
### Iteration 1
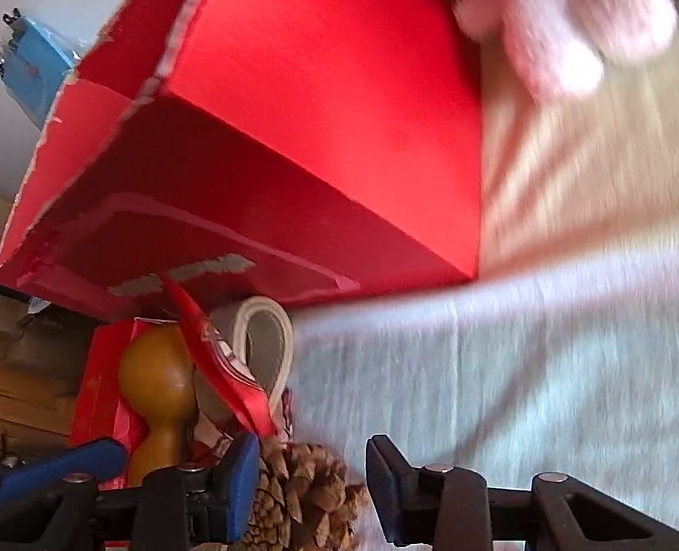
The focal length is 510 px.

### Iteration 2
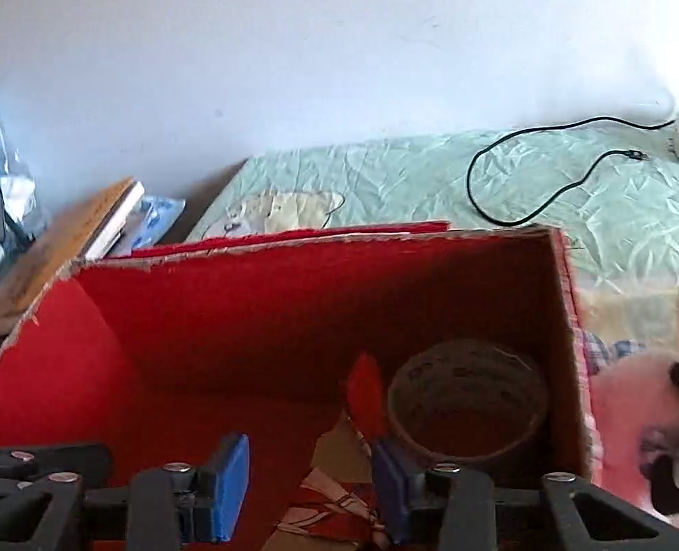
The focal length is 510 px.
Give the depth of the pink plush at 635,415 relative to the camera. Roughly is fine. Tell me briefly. Somewhere near 0.21 m.
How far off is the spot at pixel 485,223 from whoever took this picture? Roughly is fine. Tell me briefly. 0.47 m, roughly.
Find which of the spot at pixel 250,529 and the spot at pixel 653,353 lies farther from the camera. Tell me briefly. I think the spot at pixel 250,529.
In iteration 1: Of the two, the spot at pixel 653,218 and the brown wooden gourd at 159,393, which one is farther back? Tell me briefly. Farther: the brown wooden gourd at 159,393
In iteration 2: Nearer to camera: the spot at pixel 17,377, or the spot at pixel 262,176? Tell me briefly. The spot at pixel 17,377 is closer to the camera.
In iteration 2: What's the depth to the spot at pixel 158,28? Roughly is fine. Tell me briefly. I'd estimate 0.62 m.
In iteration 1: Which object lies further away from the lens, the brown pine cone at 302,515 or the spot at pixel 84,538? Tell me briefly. The brown pine cone at 302,515 is farther.
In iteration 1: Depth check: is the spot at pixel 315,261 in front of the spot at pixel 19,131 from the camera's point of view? Yes.
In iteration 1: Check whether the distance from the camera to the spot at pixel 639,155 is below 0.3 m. Yes.
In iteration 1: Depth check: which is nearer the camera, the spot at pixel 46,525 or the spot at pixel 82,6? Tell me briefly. The spot at pixel 46,525, it seems.
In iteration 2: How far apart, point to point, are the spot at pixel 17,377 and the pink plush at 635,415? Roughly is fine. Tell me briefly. Straight line: 0.33 m.
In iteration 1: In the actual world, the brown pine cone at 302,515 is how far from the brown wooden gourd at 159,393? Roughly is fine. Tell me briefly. Estimated: 0.11 m.
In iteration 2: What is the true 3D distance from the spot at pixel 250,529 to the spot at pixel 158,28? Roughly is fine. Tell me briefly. I'd say 0.63 m.
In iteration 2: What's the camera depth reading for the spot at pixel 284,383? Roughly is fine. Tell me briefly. Close to 0.34 m.
